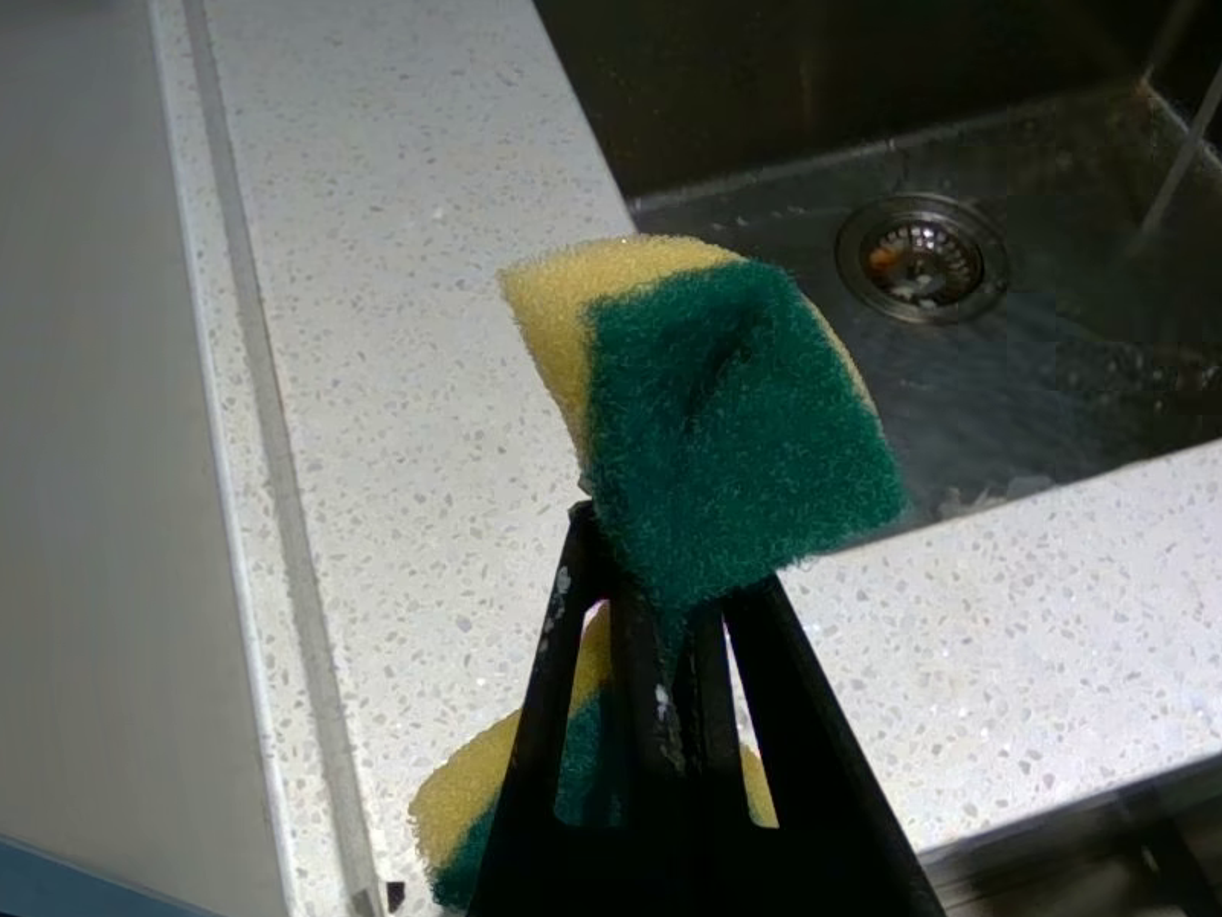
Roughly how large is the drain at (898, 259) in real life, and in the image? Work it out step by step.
True span ≈ 11.4 cm
Endpoints: (838, 259), (1006, 259)
Apparent span = 1006 - 838 = 168 px
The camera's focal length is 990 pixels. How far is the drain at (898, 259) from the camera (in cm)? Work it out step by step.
Distance from the camera = focal length × true span / apparent span = 990 × 11.4 / 168 = 67.2 cm
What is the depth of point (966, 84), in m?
0.69
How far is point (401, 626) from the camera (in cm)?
32.9
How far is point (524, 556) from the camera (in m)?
0.34
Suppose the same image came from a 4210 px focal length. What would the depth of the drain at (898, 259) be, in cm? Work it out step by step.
Distance from the camera = focal length × true span / apparent span = 4210 × 11.4 / 168 = 285.7 cm
